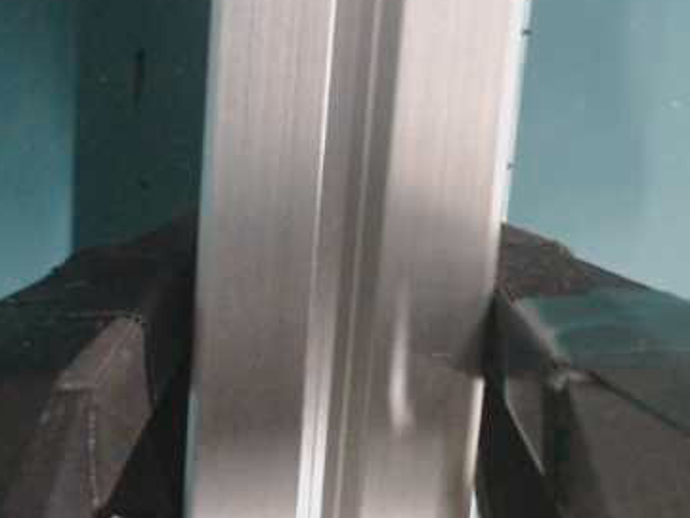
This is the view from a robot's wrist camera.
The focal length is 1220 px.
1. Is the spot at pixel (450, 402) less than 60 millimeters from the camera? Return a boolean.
False
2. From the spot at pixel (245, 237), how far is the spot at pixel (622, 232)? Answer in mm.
84 millimeters.
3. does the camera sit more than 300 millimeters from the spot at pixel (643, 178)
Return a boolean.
False
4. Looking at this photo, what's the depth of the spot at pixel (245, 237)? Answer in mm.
119 millimeters.
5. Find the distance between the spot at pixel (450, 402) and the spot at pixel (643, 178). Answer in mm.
73 millimeters.
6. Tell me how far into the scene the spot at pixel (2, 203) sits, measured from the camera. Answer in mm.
179 millimeters.
